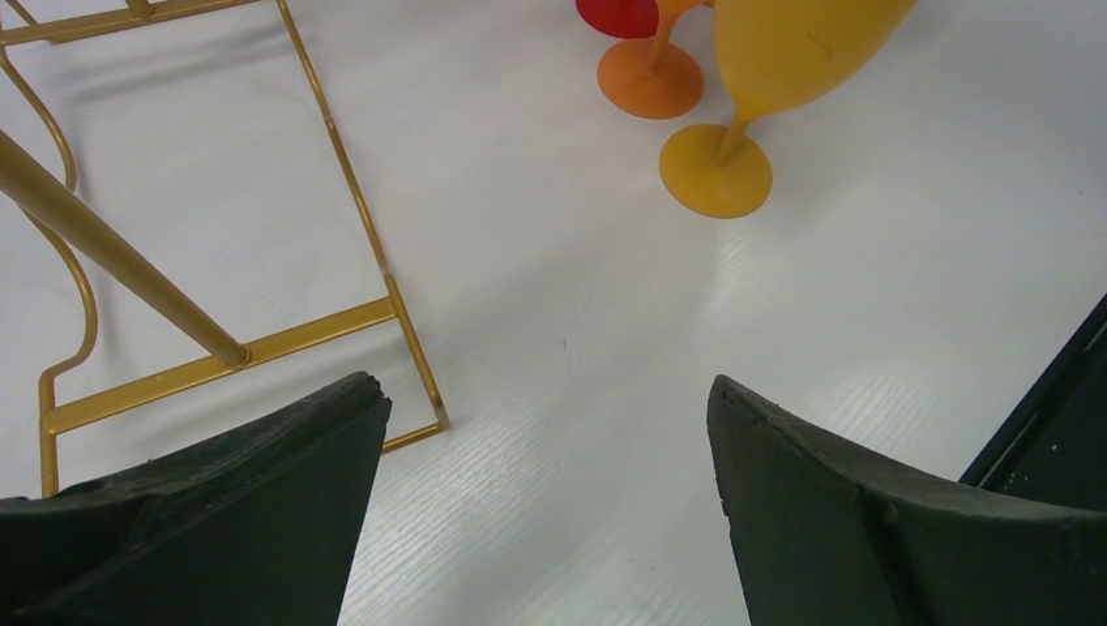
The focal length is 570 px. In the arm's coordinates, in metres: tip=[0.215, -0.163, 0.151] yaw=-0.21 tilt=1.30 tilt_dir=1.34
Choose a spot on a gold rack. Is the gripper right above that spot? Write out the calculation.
Gold rack: at (71, 227)
Where the gripper would land: (531, 470)
Offset right in the image ≈ -0.126 m
Offset up in the image ≈ 0.035 m
Image right, in the arm's axes = (cos(yaw), sin(yaw)) = (cos(-0.21), sin(-0.21)) = (0.978, -0.208)
Image up, in the arm's axes = (-sin(yaw), cos(yaw)) = (0.208, 0.978)
Move = offset right * image right + offset up * image up = -0.126 * (0.978, -0.208) + 0.035 * (0.208, 0.978) = (-0.116, 0.060) m
New position = tip + move = (0.215, -0.163) + (-0.116, 0.060) = (0.099, -0.103) m
Distance to move = sqrt((-0.116)^2 + 0.060^2) = 0.131 m
Lined up (within 0.02 m)? 0.131 >= 0.02, so no
